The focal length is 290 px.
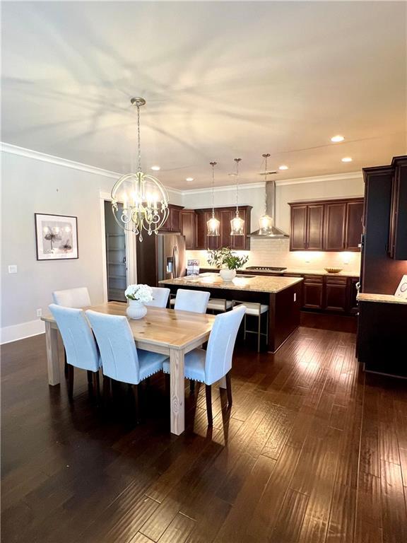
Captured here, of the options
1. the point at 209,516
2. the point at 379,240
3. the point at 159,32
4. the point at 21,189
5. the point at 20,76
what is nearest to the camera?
the point at 209,516

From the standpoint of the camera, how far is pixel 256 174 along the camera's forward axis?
6211mm

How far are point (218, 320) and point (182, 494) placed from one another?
3.59 feet

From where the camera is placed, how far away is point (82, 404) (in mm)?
2744

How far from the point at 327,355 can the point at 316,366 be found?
0.46 m

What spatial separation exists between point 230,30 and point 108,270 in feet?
21.4

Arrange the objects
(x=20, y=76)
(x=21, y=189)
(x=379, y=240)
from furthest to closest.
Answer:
(x=21, y=189) → (x=379, y=240) → (x=20, y=76)

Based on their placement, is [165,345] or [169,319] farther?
[169,319]

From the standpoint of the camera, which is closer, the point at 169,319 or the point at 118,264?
the point at 169,319

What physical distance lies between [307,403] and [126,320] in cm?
186

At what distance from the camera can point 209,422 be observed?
241 centimetres

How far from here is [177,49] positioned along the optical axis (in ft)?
6.98

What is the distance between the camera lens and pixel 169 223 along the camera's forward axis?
7000 millimetres

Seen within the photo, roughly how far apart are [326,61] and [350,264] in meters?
4.81

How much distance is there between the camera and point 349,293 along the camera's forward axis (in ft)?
19.1

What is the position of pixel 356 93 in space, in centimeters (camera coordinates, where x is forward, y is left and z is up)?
(279, -146, 170)

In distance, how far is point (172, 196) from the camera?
25.9 ft

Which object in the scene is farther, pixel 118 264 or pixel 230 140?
pixel 118 264

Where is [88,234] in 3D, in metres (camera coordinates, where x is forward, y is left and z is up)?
(5.45, 2.15, 0.69)

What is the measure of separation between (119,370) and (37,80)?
2.60 meters

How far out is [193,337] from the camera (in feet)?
7.70

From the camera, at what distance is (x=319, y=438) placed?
2.25 m

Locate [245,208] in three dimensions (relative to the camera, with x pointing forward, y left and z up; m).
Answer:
(7.12, -1.03, 1.55)
